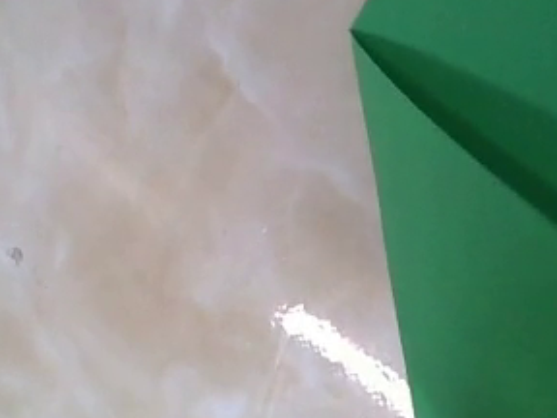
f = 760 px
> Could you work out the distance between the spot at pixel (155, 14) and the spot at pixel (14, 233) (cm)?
6.6 centimeters
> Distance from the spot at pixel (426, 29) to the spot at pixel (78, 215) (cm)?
9.0 centimeters
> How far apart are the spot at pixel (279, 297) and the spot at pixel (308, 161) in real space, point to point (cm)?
2.6 centimeters
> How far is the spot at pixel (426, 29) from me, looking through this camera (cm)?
12.0 centimeters
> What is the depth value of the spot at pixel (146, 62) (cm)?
15.7 centimeters
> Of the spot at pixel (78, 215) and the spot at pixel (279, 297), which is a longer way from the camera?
the spot at pixel (78, 215)
